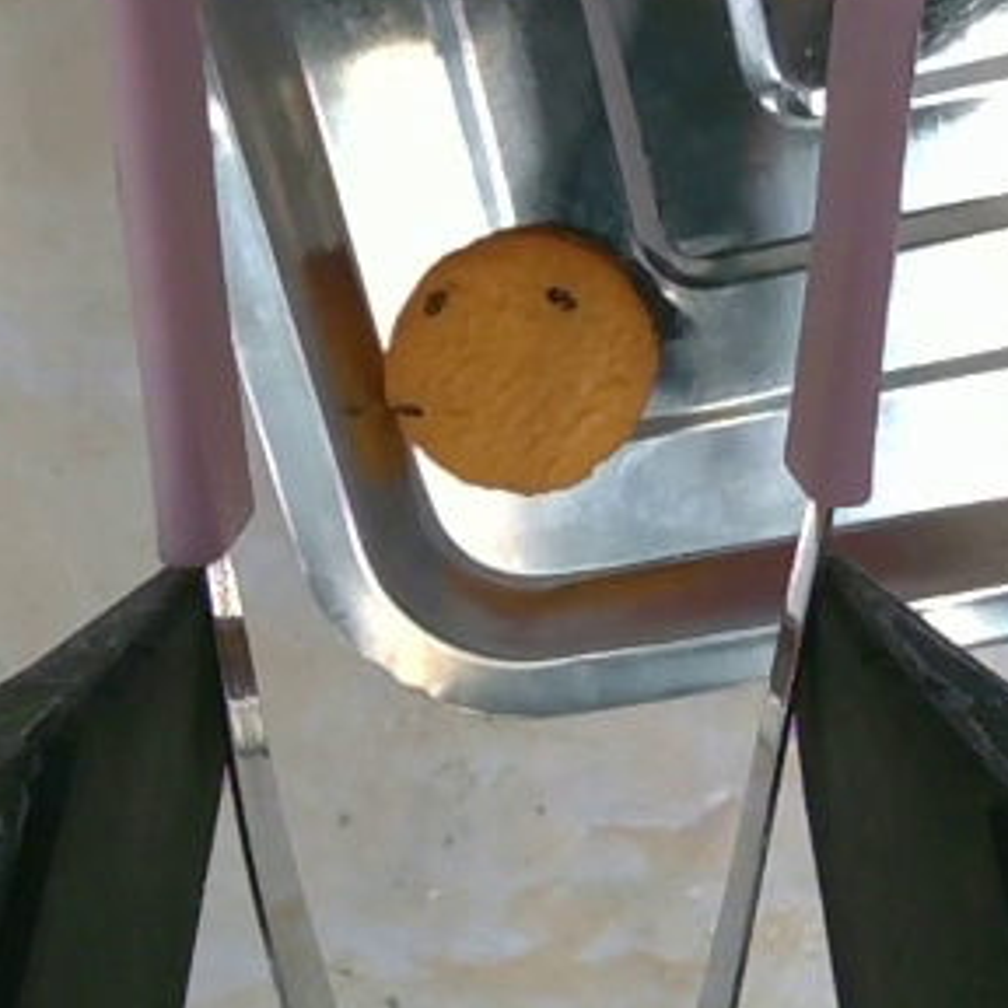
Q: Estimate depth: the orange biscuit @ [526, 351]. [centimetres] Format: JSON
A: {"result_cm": 23}
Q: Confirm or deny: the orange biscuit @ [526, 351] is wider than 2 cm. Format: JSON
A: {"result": true}
